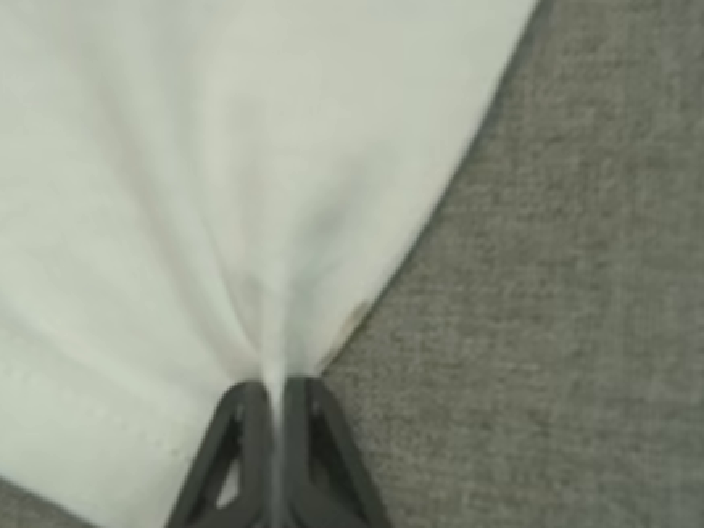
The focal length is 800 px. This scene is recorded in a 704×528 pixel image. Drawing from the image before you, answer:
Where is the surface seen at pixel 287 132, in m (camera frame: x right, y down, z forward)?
(-0.008, -0.016, 0.101)

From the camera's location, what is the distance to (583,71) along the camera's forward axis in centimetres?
9.7

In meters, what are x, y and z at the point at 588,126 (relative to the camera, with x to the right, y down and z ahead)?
(0.026, -0.015, 0.094)

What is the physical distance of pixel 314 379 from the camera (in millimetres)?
91

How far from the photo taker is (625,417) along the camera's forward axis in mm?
83

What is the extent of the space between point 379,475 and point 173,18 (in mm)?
67

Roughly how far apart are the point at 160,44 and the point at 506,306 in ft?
0.191

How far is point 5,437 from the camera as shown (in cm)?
9.7

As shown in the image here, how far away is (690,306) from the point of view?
85 mm

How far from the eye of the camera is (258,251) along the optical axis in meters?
0.097

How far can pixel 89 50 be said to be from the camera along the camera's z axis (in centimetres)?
11.1

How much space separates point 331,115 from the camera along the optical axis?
0.328 ft

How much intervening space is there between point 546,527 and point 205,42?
0.073m

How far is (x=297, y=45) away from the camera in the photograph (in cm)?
10.4

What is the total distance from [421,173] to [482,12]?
2.1 centimetres

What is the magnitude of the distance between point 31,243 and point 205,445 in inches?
1.56

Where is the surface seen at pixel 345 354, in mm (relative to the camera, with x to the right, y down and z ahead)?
(-1, 11, 92)

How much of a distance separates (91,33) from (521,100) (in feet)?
0.195
